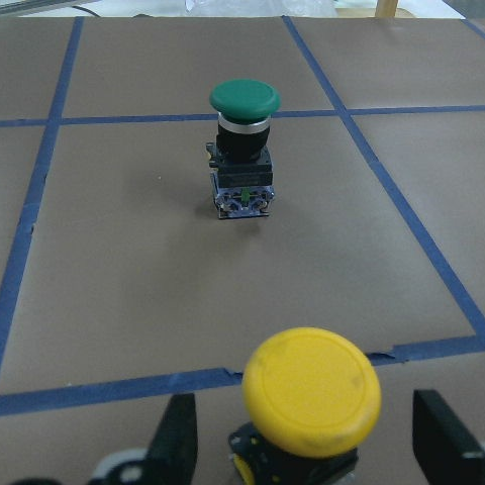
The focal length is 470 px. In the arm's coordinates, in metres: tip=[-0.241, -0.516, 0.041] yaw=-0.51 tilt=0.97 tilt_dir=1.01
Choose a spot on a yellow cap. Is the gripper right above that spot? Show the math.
Yellow cap: pixel (311, 388)
Where the gripper would land: (303, 415)
Gap right in the picture ~ -0.001 m
Gap up in the picture ~ -0.012 m (measured parallel to the ground, though from here the point appears above the landing spot)
Picture right, in the arm's axes = (cos(yaw), sin(yaw)) = (cos(-0.51), sin(-0.51)) = (0.873, -0.488)
Picture up, in the arm's axes = (-sin(yaw), cos(yaw)) = (0.488, 0.873)
Move = gap right * picture right + gap up * picture up = -0.001 * (0.873, -0.488) + (-0.012) * (0.488, 0.873) = (-0.007, -0.010) m
Goal = tip + move = (-0.241, -0.516) + (-0.007, -0.010) = (-0.248, -0.526) m
Distance to move = sqrt((-0.007)**2 + (-0.010)**2) = 0.012 m
Lined up (within 0.02 m)? 0.012 < 0.02, so yes
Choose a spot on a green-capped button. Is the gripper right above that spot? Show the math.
Green-capped button: pixel (247, 101)
Where the gripper would land: (303, 415)
Gap right in the picture ~ -0.024 m
Gap up in the picture ~ 0.154 m
Picture right, in the arm's axes = (cos(yaw), sin(yaw)) = (cos(-0.51), sin(-0.51)) = (0.873, -0.488)
Picture up, in the arm's axes = (-sin(yaw), cos(yaw)) = (0.488, 0.873)
Move = gap right * picture right + gap up * picture up = -0.024 * (0.873, -0.488) + 0.154 * (0.488, 0.873) = (0.054, 0.146) m
Goal = tip + move = (-0.241, -0.516) + (0.054, 0.146) = (-0.187, -0.370) m
Distance to move = sqrt(0.054**2 + 0.146**2) = 0.156 m
Lined up (within 0.02 m)? 0.156 >= 0.02, so no
